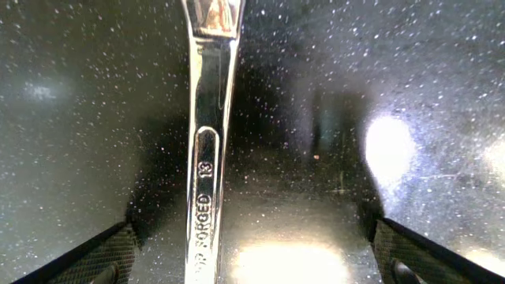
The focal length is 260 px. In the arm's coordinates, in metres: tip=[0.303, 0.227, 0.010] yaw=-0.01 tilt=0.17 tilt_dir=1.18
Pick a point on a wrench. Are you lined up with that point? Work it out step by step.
Wrench: pixel (210, 158)
Going straight down, the gripper lands at: (247, 234)
Gap right in the image ≈ -0.012 m
Gap up in the image ≈ 0.032 m
Image right, in the arm's axes = (cos(yaw), sin(yaw)) = (cos(-0.01), sin(-0.01)) = (1.000, -0.010)
Image up, in the arm's axes = (-sin(yaw), cos(yaw)) = (0.010, 1.000)
Move = gap right * image right + gap up * image up = -0.012 * (1.000, -0.010) + 0.032 * (0.010, 1.000) = (-0.012, 0.032) m
Target = tip + move = (0.303, 0.227) + (-0.012, 0.032) = (0.291, 0.259) m
Length of the move = sqrt((-0.012)^2 + 0.032^2) = 0.034 m
Lined up (within 0.02 m)? 0.034 >= 0.02, so no
